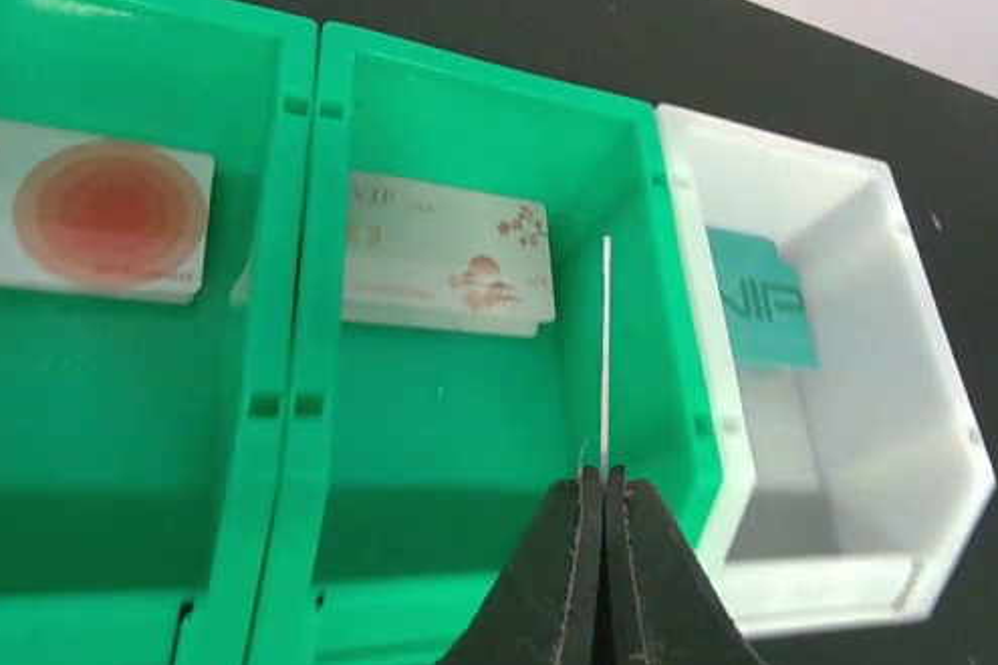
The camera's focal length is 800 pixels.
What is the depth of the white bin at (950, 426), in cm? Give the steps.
Actual size ≈ 18.6 cm
Edges: (811, 143), (858, 627)
Size in the image = √((858 − 811)² + (627 − 143)²) = 486 px
Distance from the camera = focal length × actual size / size in the image = 800 × 18.6 / 486 = 30.6 cm
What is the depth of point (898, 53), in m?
0.580
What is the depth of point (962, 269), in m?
0.472
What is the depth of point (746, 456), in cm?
23.5
